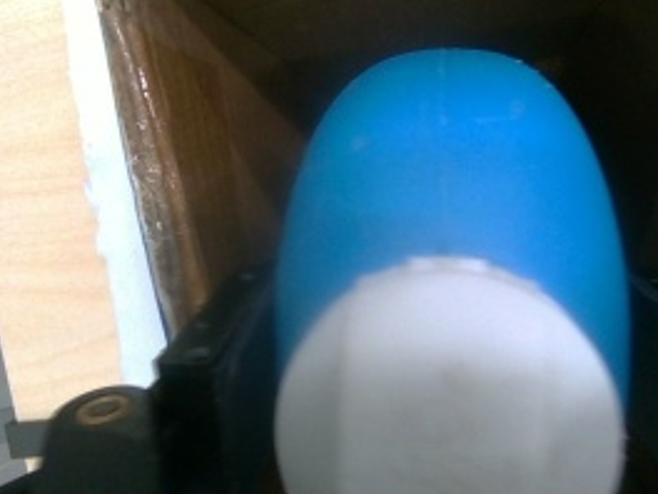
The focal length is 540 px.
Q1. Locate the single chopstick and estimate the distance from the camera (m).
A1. This photo doesn't show any single chopstick.

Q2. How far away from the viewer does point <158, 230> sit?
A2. 0.090 m

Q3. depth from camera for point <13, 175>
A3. 0.304 m

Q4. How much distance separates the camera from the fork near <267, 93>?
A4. No fork in view, so I can't say.

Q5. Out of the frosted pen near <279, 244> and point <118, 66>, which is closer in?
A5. The camera can't see the frosted pen from here.

